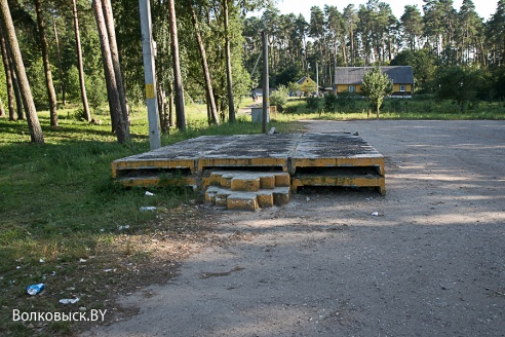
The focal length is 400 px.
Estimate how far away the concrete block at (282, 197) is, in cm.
647.7
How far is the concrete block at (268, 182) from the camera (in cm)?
666.0
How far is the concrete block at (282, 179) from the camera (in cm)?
682.8
